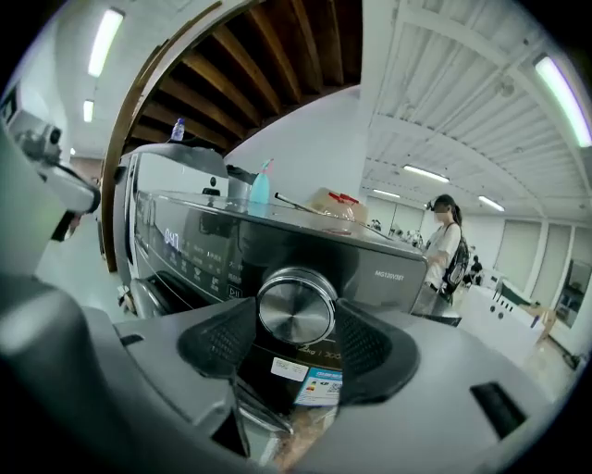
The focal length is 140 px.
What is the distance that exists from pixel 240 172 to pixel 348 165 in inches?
49.84

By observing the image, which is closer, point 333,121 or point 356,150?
point 333,121

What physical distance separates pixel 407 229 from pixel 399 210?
1.057 meters

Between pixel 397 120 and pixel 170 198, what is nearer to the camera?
pixel 170 198

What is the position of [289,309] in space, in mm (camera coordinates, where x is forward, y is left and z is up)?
(97, 5, -57)

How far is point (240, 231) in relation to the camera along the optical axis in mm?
120

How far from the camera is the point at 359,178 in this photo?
2.024 meters

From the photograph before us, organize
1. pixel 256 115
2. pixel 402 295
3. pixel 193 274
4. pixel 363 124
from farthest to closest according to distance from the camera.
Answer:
pixel 363 124
pixel 256 115
pixel 193 274
pixel 402 295

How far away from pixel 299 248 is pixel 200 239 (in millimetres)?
107

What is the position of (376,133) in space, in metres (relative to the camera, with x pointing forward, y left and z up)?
(2.231, -1.598, 2.000)

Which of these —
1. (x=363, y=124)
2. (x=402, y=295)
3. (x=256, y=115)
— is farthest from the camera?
(x=363, y=124)

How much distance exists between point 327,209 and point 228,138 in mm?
1685

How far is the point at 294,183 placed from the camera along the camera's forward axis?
1600mm

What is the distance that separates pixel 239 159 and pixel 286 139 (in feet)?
2.200

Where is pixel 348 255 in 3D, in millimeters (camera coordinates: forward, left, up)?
(103, -40, -17)

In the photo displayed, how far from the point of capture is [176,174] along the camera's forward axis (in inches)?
17.93

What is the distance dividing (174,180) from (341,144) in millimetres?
1688

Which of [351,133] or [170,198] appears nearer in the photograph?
[170,198]

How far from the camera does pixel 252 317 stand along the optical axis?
85mm

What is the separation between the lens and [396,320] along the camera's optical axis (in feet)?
0.169

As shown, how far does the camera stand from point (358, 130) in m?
1.491

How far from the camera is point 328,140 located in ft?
4.747

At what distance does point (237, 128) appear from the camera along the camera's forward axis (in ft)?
4.596
